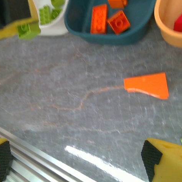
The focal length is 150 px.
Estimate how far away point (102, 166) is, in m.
0.284
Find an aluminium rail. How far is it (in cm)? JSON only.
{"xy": [23, 146], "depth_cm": 38.6}
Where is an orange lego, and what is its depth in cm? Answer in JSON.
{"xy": [146, 85], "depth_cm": 24.1}
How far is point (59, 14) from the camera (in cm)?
36.8
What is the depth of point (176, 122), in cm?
24.1
